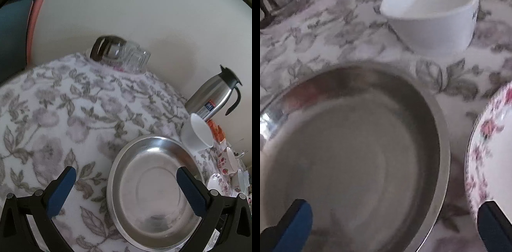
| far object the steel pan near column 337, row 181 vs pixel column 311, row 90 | pixel column 311, row 90 |
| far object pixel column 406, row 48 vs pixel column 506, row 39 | pixel column 406, row 48 |
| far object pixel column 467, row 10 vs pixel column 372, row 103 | pixel column 372, row 103 |
